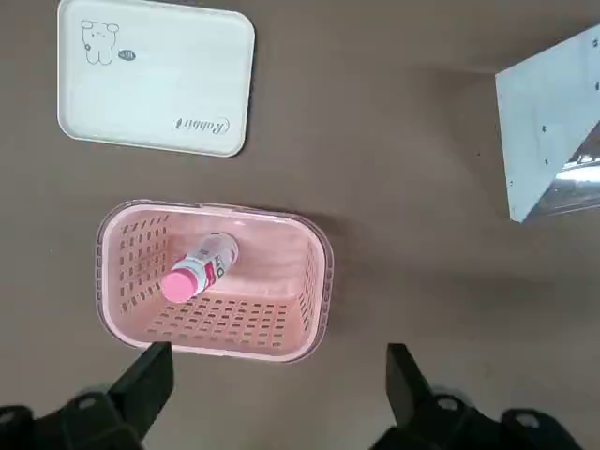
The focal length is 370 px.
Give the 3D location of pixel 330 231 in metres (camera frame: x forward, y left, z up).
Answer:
(0.622, -0.049, -0.002)

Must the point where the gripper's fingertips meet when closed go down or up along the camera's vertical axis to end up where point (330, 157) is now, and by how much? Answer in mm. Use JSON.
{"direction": "up", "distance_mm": 170}

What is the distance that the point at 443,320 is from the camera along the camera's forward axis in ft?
2.12

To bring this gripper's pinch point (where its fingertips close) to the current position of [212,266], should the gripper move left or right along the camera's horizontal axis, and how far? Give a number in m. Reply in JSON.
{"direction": "left", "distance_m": 0.111}

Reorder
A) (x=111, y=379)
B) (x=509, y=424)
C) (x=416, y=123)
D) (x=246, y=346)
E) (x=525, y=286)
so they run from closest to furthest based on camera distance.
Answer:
(x=509, y=424) → (x=246, y=346) → (x=416, y=123) → (x=525, y=286) → (x=111, y=379)

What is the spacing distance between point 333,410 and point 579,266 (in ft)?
1.66

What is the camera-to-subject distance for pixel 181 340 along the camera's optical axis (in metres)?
0.49

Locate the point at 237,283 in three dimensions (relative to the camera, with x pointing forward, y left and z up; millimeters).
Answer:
(637, 112, -94)

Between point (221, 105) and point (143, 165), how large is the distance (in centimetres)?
16.6

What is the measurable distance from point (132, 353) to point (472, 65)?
76.9 centimetres

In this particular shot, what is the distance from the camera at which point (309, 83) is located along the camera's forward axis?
0.58 metres

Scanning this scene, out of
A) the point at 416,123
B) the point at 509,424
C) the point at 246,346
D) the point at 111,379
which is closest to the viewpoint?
the point at 509,424

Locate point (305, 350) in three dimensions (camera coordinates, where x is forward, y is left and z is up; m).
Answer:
(0.472, -0.005, -0.156)

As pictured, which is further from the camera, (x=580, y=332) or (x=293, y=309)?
(x=580, y=332)

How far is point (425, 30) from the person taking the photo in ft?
1.86

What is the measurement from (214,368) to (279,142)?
425 mm

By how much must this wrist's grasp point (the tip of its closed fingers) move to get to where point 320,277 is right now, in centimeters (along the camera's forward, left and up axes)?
(30.0, -3.1, -0.9)

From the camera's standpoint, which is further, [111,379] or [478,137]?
[111,379]

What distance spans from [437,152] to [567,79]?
200mm

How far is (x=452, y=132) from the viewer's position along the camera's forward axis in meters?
0.59

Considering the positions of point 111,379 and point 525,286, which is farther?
point 111,379

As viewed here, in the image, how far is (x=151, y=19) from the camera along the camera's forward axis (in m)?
0.57

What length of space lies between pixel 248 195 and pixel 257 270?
0.13 m

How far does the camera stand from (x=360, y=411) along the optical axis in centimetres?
67.8

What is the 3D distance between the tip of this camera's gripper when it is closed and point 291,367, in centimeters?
54.8

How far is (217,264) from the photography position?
505 mm

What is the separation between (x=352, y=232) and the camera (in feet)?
2.04
